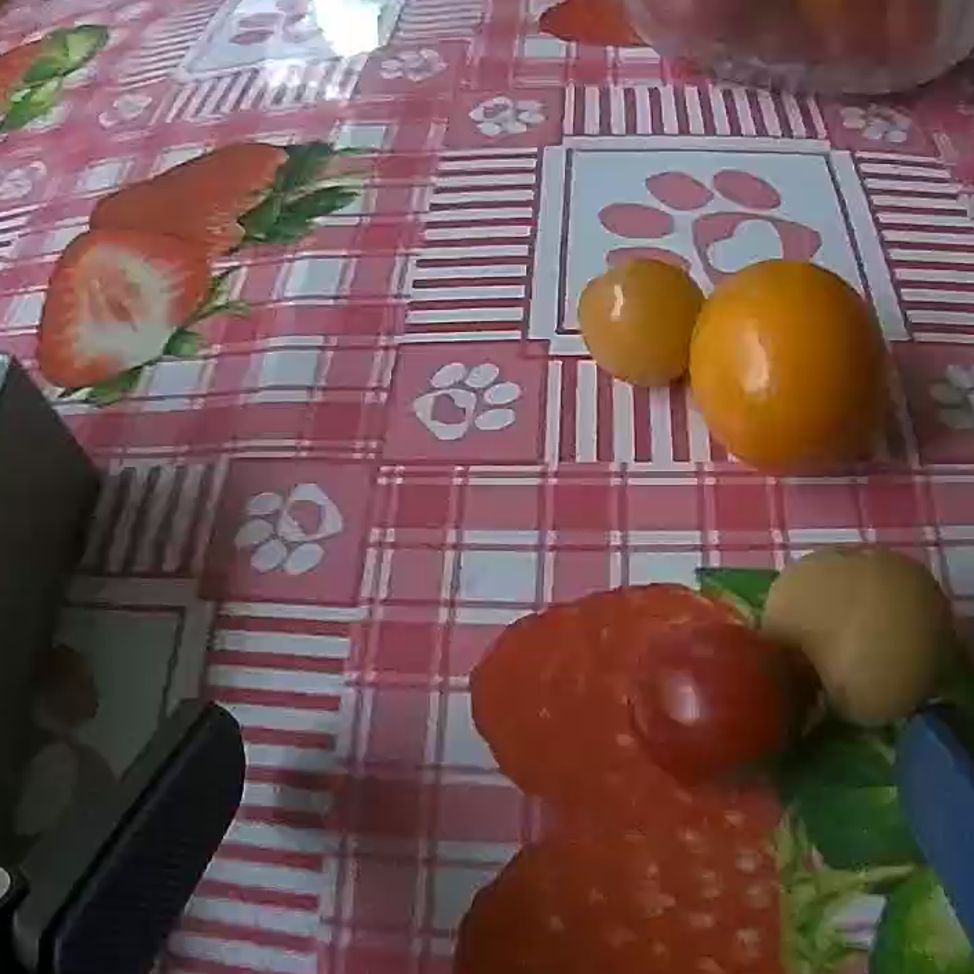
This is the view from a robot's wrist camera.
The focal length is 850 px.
With the gripper at the image centre, which of its sides is more likely to bump the red cherry tomato at pixel (x=715, y=693), left or right?
=> Right
Of right or left, which half of the picture lacks the red cherry tomato at pixel (x=715, y=693)?
=> Left
